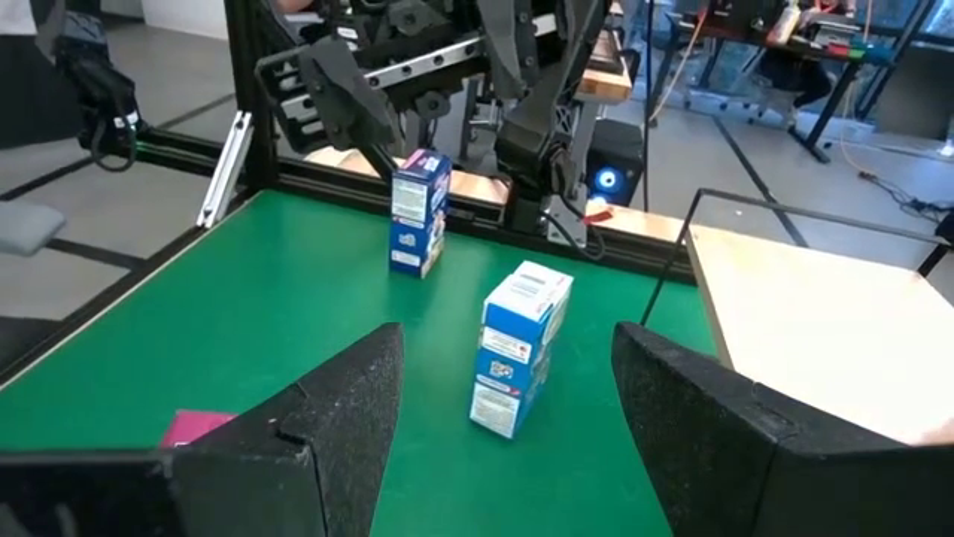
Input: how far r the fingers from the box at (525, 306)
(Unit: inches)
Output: 8.9
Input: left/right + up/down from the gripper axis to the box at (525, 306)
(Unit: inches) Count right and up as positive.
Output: 0.9, -3.5
